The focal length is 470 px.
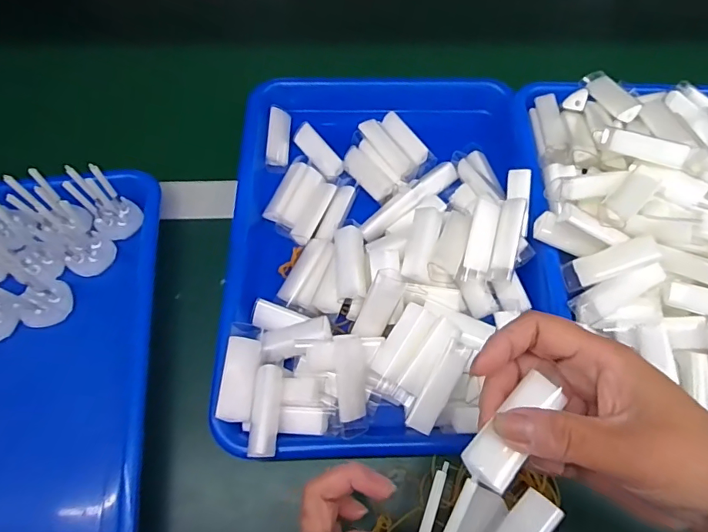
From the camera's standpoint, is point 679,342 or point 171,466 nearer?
point 679,342

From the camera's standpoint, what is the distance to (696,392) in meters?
0.283

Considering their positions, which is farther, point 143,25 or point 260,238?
point 143,25

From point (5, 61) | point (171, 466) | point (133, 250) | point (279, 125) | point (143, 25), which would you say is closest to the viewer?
point (171, 466)

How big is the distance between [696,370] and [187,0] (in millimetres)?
1084

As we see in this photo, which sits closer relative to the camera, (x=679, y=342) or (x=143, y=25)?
(x=679, y=342)

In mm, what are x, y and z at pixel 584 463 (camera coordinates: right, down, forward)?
(93, 80, 182)

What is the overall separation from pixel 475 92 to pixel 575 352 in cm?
30.3

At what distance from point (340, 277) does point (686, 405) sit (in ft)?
0.731

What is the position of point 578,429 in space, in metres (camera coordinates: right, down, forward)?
(0.092, 0.067, 0.184)

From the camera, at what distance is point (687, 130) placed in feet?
1.178

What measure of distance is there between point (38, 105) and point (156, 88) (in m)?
0.237

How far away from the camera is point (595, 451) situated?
0.180 metres

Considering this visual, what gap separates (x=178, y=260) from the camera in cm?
39.3

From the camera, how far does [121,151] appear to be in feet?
3.579

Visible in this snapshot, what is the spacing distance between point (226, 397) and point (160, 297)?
0.102 metres

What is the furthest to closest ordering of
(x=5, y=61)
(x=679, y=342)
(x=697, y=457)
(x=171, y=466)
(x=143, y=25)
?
(x=143, y=25)
(x=5, y=61)
(x=171, y=466)
(x=679, y=342)
(x=697, y=457)

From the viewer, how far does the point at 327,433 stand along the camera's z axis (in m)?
0.305

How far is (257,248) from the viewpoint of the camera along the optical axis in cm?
38.5

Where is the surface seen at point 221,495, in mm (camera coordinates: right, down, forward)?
(-92, 160, 329)

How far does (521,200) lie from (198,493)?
0.313m

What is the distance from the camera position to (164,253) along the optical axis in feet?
1.246

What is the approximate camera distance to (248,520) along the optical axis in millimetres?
320
